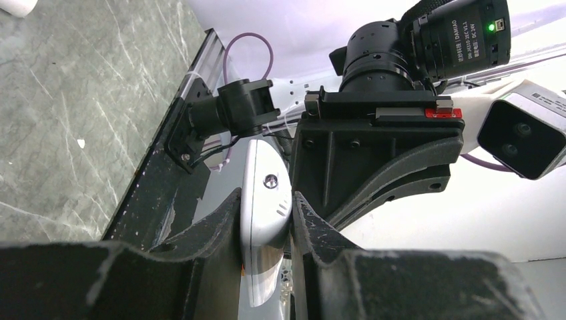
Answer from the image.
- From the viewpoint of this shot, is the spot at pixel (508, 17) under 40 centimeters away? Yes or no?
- Yes.
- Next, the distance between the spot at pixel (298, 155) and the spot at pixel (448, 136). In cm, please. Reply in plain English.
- Straight-line distance, the spot at pixel (298, 155) to the spot at pixel (448, 136): 8.7 centimeters.
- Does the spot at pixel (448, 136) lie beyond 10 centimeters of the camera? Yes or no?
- Yes.
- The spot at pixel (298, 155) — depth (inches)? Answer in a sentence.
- Measured from the camera, the spot at pixel (298, 155) is 7.2 inches away.
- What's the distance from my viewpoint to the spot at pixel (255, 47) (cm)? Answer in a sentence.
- The spot at pixel (255, 47) lies at roughly 69.5 centimeters from the camera.
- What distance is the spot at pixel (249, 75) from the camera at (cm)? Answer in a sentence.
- The distance from the camera to the spot at pixel (249, 75) is 74.8 centimeters.
